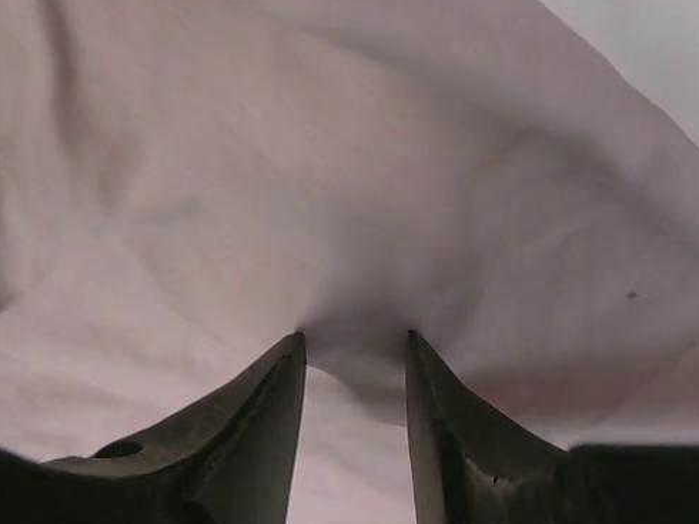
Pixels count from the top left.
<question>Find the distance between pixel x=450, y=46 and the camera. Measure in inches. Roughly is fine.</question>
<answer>Roughly 4 inches.</answer>
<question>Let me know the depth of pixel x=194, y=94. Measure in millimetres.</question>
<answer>Roughly 118 millimetres.</answer>
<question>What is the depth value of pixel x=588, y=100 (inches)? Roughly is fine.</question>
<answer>Roughly 4 inches.</answer>
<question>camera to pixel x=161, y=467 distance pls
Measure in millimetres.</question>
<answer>Roughly 64 millimetres.</answer>
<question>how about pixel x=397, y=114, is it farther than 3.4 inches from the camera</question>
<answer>Yes.</answer>
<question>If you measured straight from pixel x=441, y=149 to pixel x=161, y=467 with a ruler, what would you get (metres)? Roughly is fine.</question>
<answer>Roughly 0.08 metres.</answer>
